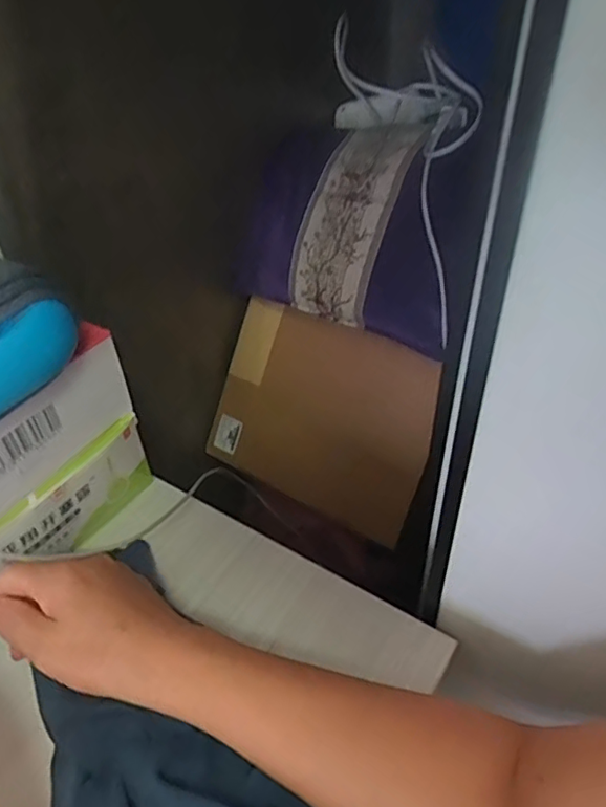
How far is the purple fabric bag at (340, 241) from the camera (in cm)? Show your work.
Edge pixels: (429, 123), (429, 357)
True span ≈ 22.8 cm
Span in pixels = 357 - 123 = 234 px
Focal length ≈ 610 px
Distance = focal length × true span / span in pixels = 610 × 22.8 / 234 = 59.4 cm
